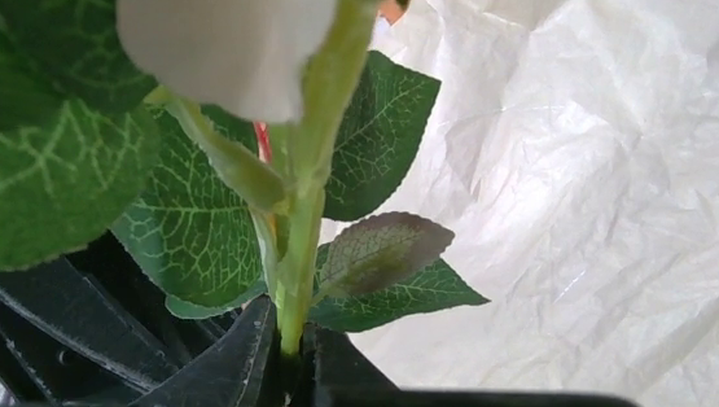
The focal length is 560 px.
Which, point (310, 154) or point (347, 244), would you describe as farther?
point (347, 244)

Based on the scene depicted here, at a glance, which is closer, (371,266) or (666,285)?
(371,266)

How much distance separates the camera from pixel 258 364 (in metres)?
0.091

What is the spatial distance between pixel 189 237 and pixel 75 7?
0.068 meters

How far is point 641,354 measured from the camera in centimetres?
28.7

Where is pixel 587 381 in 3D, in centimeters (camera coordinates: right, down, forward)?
(12.0, 9.4, 29.7)

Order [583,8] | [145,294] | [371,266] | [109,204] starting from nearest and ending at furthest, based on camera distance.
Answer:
[109,204] < [371,266] < [145,294] < [583,8]

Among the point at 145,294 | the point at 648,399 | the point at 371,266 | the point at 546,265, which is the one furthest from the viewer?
the point at 546,265

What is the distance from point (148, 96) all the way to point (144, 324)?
10.3 cm

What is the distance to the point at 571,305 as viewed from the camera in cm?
32.0

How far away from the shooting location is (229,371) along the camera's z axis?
0.289 feet

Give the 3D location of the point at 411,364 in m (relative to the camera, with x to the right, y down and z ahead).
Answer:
(0.034, 0.108, 0.370)

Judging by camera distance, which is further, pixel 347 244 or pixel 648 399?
pixel 648 399

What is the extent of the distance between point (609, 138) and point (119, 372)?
30.2cm

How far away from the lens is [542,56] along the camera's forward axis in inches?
15.34

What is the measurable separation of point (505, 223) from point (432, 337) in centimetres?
8.9

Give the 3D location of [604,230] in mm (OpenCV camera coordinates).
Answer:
(139, 16, 327)

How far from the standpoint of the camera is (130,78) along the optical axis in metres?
0.062

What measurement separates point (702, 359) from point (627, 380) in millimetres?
35

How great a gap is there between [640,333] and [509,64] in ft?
0.657

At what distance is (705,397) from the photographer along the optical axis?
10.38 inches

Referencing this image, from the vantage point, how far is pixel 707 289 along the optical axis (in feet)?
0.926

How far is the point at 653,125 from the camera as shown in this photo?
0.329 m
